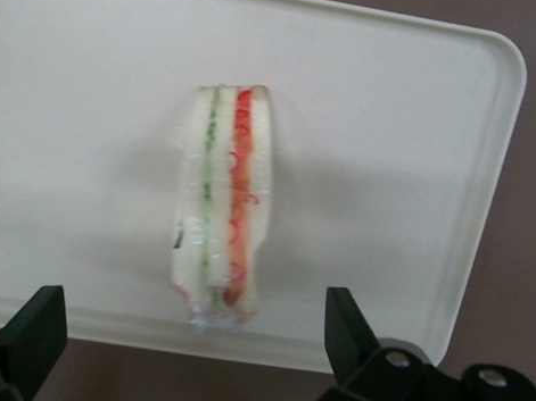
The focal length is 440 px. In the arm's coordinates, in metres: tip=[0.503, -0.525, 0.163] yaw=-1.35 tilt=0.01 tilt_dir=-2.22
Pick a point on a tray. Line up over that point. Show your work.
Tray: pixel (48, 78)
Spot straight below the gripper: (208, 217)
Gap right in the picture ≈ -0.109 m
Gap up in the picture ≈ 0.079 m
Picture right, in the arm's axes = (cos(yaw), sin(yaw)) = (cos(-1.35), sin(-1.35)) = (0.219, -0.976)
Picture up, in the arm's axes = (-sin(yaw), cos(yaw)) = (0.976, 0.219)
Move = gap right · picture right + gap up · picture up = -0.109 · (0.219, -0.976) + 0.079 · (0.976, 0.219) = (0.053, 0.124) m
Target = tip + move = (0.503, -0.525) + (0.053, 0.124) = (0.556, -0.401) m
Distance to move = √(0.053² + 0.124²) = 0.135 m
Lined up to begin with (within 0.02 m)? 0.135 ≥ 0.02, so no
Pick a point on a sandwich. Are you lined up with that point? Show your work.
Sandwich: pixel (223, 203)
Spot straight below the gripper: (208, 217)
Gap right in the picture ≈ 0.009 m
Gap up in the picture ≈ 0.007 m
Picture right, in the arm's axes = (cos(yaw), sin(yaw)) = (cos(-1.35), sin(-1.35)) = (0.219, -0.976)
Picture up, in the arm's axes = (-sin(yaw), cos(yaw)) = (0.976, 0.219)
Move = gap right · picture right + gap up · picture up = 0.009 · (0.219, -0.976) + 0.007 · (0.976, 0.219) = (0.009, -0.007) m
Target = tip + move = (0.503, -0.525) + (0.009, -0.007) = (0.512, -0.532) m
Distance to move = √(0.009² + (-0.007)²) = 0.011 m
Lined up (within 0.02 m)? 0.011 < 0.02, so yes
